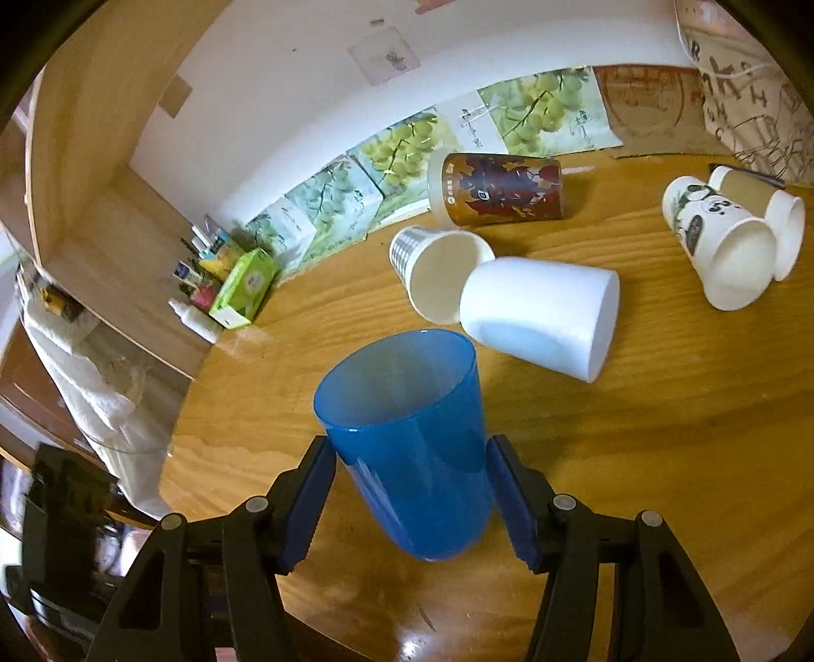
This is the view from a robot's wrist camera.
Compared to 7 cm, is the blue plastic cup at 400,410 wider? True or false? false
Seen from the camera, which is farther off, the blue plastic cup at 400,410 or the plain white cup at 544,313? the plain white cup
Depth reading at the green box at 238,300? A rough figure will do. around 45 cm
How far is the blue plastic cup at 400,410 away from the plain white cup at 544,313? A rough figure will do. around 10 cm
